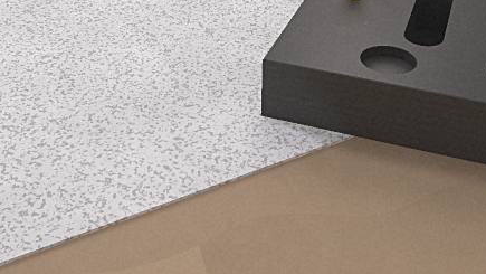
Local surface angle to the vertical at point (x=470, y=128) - 0 degrees
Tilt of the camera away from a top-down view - 53 degrees
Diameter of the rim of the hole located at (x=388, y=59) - 27 millimeters
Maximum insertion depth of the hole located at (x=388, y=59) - 6 millimeters
